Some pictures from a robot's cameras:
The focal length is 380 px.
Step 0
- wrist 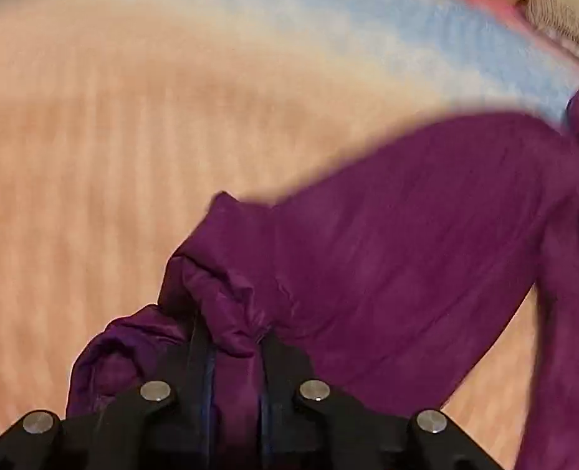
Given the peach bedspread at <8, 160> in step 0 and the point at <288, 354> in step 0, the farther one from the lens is the peach bedspread at <8, 160> in step 0.
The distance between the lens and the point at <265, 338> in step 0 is 9.9 cm.
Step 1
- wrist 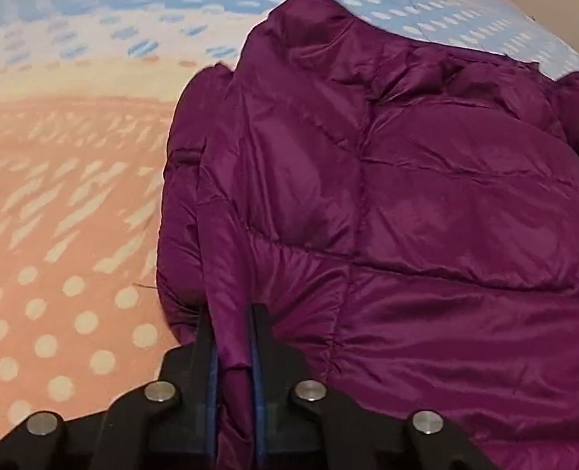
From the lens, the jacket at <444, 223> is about 15.3 cm away.
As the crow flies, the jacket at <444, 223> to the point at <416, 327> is 4.8 cm.
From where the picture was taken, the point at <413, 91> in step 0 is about 35.9 cm away.
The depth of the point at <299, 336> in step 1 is 12.4 cm.
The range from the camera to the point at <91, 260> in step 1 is 14.9 cm.
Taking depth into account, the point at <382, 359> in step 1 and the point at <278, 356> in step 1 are 5.0 cm apart.
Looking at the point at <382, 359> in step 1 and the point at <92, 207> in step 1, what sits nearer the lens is the point at <382, 359> in step 1.
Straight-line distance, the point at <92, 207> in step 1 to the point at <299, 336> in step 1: 12.0 cm.
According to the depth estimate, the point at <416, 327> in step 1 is 13.1 cm from the camera.
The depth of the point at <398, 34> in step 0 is 47.5 cm.
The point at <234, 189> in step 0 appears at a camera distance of 20.5 cm.
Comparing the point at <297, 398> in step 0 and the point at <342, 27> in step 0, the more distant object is the point at <342, 27> in step 0.
